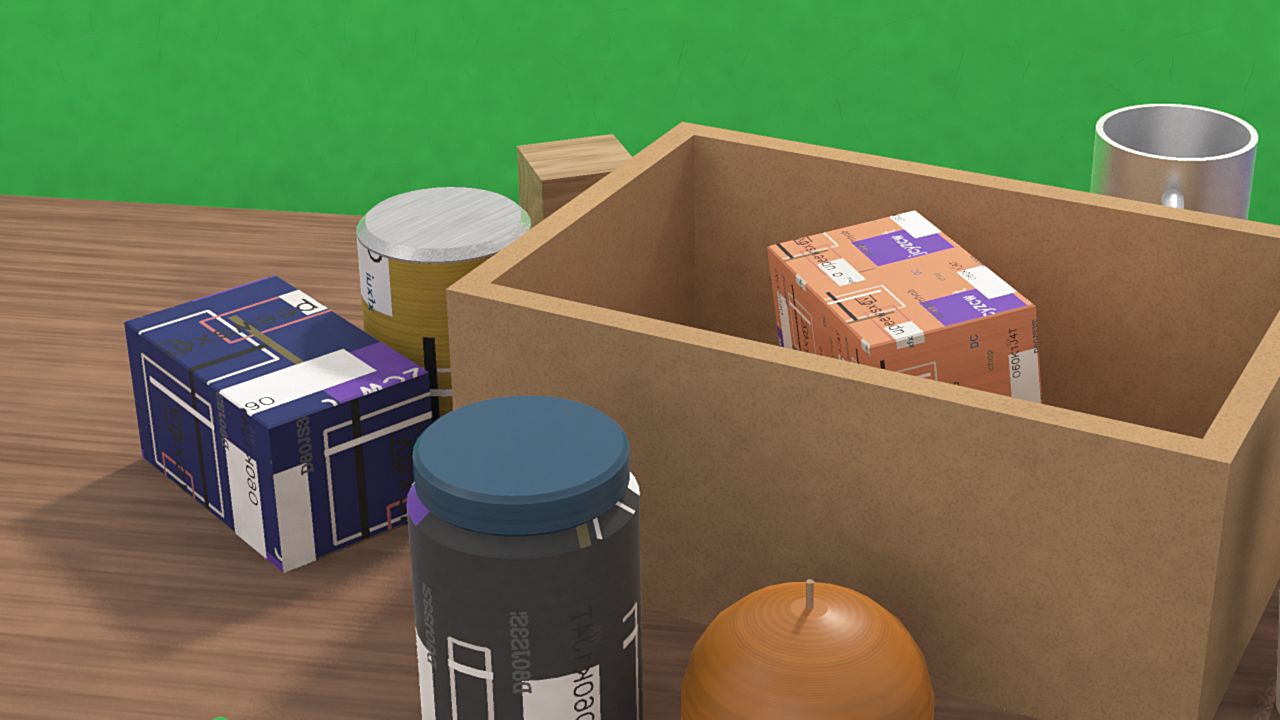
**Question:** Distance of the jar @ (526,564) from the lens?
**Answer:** It's about 26.5 inches away.

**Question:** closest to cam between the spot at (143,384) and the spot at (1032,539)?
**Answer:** I'd say the spot at (1032,539).

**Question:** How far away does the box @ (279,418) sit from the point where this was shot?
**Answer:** About 32.9 inches from the camera.

